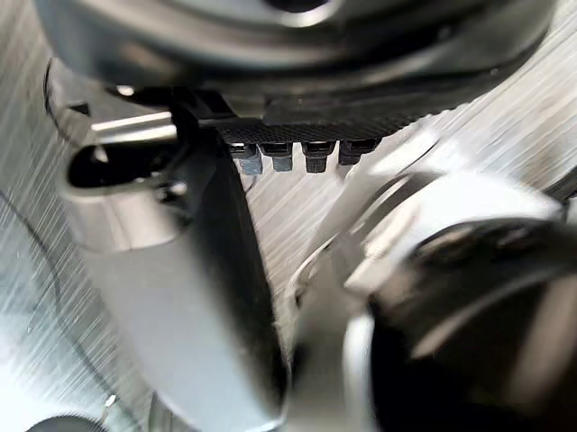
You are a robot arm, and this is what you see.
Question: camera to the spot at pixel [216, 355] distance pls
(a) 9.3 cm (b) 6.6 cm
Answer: b

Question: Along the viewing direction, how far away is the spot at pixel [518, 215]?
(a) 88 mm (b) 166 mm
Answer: b

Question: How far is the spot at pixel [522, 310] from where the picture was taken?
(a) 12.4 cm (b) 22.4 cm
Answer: a

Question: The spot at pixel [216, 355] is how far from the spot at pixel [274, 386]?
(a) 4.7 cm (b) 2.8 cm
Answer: b

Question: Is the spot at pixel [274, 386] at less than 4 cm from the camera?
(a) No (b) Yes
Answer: a

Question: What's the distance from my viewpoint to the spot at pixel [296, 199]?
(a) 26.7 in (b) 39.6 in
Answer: a

